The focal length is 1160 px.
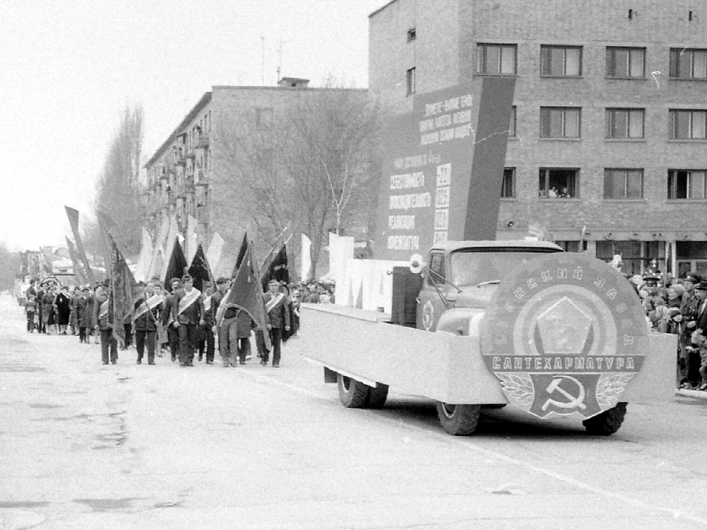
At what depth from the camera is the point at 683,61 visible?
3650 mm

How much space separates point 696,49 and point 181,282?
2789cm

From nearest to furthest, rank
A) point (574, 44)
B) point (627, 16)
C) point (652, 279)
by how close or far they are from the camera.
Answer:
point (627, 16)
point (652, 279)
point (574, 44)

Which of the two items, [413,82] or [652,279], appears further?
[413,82]

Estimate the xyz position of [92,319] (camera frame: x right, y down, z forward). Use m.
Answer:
(-8.39, 1.76, 37.13)

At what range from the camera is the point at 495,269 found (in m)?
13.2

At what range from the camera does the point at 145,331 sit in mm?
26642

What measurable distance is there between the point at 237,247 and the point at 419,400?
44589 mm

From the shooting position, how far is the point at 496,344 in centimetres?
1161

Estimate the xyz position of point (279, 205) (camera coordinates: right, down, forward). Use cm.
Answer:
(-351, -286, 5509)

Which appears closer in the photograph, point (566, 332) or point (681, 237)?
point (566, 332)

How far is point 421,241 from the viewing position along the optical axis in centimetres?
1551

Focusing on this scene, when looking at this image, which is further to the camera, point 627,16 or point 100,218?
point 100,218

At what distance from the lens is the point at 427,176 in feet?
49.6

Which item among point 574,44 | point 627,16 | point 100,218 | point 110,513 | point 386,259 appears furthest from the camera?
point 574,44

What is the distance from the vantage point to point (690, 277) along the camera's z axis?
64.1ft

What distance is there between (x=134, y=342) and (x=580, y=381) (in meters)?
26.0

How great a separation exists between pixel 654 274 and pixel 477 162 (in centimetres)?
1340

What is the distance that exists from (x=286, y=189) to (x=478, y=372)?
43862 millimetres

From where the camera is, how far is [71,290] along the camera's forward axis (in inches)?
2281

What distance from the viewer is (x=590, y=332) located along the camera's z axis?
37.5ft

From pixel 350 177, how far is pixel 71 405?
3863cm

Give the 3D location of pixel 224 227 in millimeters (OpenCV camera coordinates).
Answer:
(-6617, -1927, 59471)
